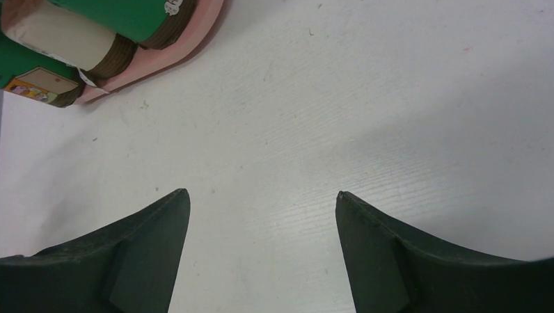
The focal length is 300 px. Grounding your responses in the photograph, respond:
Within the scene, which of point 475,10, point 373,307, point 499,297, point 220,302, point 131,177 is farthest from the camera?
point 131,177

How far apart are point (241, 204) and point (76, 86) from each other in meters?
0.348

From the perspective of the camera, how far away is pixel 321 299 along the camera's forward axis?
0.809ft

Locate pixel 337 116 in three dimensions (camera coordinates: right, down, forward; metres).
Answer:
(0.054, -0.035, 0.269)

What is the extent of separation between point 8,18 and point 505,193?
507mm

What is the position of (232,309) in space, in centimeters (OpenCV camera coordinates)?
(-4.3, 14.7, 28.6)

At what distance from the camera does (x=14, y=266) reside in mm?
46

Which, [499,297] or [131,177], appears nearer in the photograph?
[499,297]

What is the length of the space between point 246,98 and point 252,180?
0.298ft

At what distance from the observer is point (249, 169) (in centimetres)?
30.6

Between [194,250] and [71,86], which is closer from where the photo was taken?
[194,250]

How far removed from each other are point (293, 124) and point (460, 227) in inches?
6.25

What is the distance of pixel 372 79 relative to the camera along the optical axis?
0.852 feet

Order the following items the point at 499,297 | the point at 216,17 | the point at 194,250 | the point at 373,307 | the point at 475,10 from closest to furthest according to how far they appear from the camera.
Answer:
the point at 499,297
the point at 373,307
the point at 475,10
the point at 194,250
the point at 216,17

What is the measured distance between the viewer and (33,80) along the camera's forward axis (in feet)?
1.354

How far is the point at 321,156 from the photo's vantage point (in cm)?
27.0

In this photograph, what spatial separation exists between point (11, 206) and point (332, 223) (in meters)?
0.668

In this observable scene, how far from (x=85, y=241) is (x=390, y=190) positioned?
0.209 metres

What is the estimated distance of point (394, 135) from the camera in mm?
242

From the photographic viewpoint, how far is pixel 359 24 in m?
0.275

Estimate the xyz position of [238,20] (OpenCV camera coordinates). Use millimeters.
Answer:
(-46, -160, 354)

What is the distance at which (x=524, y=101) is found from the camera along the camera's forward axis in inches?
8.03

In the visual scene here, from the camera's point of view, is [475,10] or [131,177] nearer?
[475,10]
